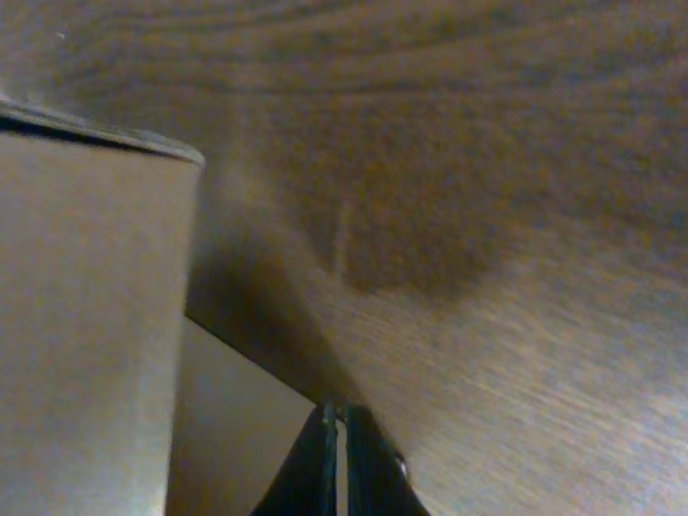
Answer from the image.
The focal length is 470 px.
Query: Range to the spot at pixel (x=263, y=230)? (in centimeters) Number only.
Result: 14.1
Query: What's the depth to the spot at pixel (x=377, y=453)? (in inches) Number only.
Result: 2.8
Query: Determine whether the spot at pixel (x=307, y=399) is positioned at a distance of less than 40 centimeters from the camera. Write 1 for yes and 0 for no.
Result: 1
